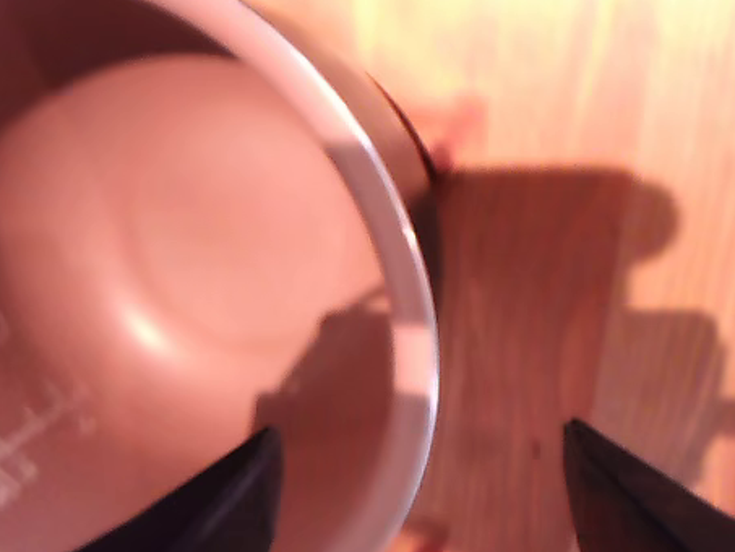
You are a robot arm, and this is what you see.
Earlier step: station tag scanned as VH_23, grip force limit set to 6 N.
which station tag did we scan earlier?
The station tag scanned earlier was VH_23.
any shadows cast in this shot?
Yes, there are
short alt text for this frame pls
Gripper over a pot on a wooden surface
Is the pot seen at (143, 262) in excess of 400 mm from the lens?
no
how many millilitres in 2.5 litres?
2.5 litres is 2500 millilitres.
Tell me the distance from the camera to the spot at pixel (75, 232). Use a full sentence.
The spot at pixel (75, 232) lies at roughly 267 mm from the camera.
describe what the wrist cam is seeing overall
A round, pinkish pot-like container with a shiny rim fills the left side, and nothing is visible inside the part in view. It sits on a wood-grain surface, with dark shadows to its right and across part of its inside. Two dark gripper fingertips show at the bottom edge.
